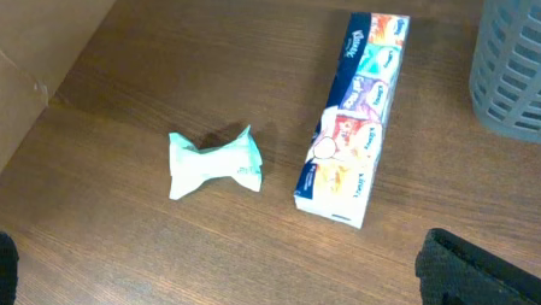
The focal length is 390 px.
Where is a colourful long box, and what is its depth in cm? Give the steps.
Position in the image: (331, 193)
Endpoints: (327, 108), (385, 123)
Size in the image = √((385 − 327)² + (123 − 108)²) = 60 px
Actual size ≈ 6.6 cm
Distance = focal length × actual size / size in the image = 390 × 6.6 / 60 = 42.9 cm
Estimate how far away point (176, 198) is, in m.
0.50
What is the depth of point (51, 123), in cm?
63.5
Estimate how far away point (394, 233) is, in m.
0.42
